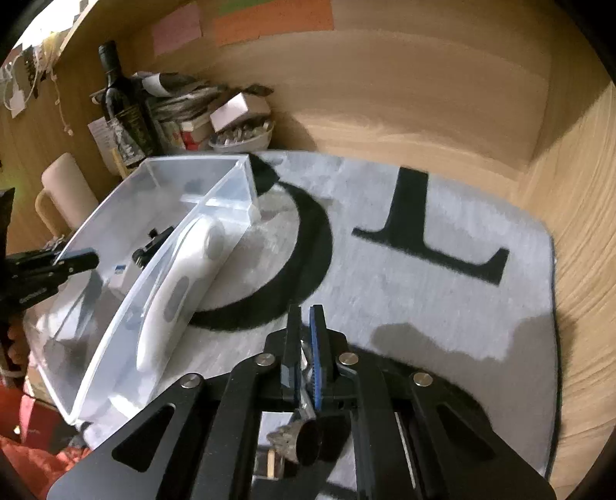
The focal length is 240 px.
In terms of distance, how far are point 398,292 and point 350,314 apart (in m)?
0.047

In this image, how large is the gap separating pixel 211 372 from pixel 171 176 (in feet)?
0.749

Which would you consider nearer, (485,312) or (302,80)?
(485,312)

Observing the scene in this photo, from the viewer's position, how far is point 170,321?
16.7cm

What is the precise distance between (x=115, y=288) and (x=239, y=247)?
13.2 centimetres

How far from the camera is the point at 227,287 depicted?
0.206 metres

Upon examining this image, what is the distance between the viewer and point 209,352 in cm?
16.7

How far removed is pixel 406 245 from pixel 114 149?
0.512 m

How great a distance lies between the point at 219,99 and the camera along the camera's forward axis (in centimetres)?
29.0

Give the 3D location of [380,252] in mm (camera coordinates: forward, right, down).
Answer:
(215, 73, -3)

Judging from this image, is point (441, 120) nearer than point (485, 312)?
No

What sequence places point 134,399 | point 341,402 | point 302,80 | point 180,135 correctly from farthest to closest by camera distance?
point 180,135, point 302,80, point 134,399, point 341,402

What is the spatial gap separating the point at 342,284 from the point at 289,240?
0.071 m

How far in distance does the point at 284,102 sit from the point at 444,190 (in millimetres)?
282

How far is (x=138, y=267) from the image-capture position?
0.605 ft

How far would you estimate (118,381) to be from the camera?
109 millimetres

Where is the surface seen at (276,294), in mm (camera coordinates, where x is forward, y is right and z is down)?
(198, -22, 32)

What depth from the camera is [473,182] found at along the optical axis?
0.297 metres

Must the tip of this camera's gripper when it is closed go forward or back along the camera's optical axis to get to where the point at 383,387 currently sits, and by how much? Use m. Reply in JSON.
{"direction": "back", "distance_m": 0.069}

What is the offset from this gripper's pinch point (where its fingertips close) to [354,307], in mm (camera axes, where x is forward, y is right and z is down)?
(54, 40, 4)

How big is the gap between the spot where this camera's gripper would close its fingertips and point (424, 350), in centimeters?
10.1

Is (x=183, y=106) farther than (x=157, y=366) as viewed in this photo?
Yes

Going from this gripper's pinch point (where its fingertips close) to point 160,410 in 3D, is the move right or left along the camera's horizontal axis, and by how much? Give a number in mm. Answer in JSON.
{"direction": "left", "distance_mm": 41}

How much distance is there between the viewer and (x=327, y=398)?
61 mm

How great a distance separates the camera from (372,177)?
0.285m

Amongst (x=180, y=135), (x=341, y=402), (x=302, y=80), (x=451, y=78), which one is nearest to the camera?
(x=341, y=402)

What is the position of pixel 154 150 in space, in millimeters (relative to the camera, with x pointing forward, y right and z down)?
(304, -240, -171)
